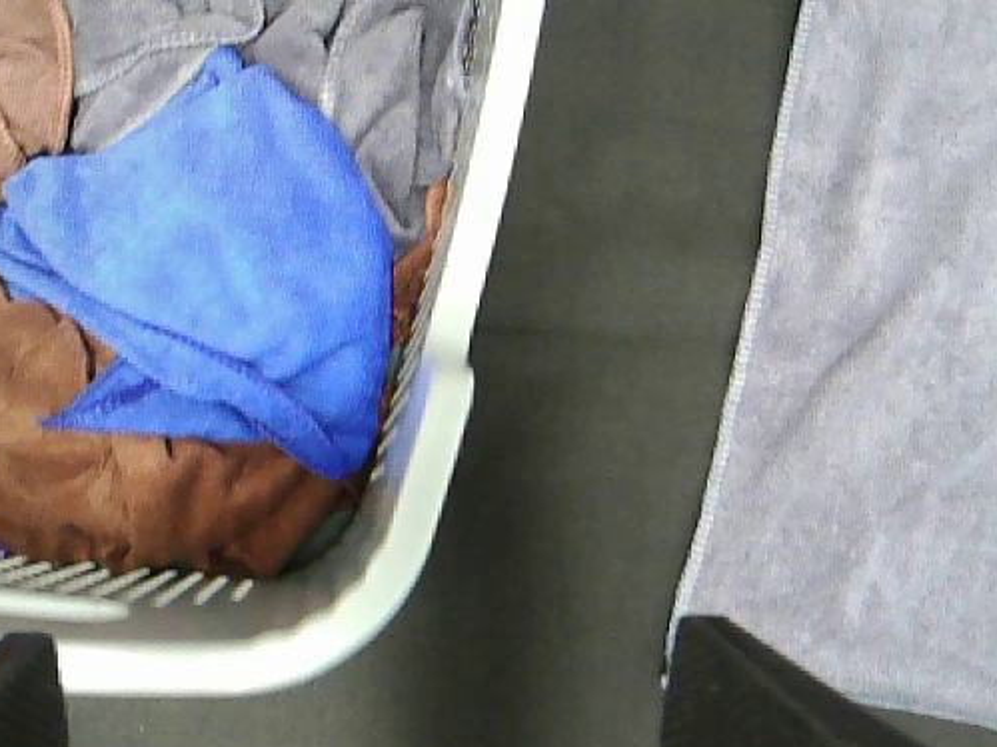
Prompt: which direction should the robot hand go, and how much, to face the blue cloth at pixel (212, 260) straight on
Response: left: 1.9 inches / up: 0.2 inches

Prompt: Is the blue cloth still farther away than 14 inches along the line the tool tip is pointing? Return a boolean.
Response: false

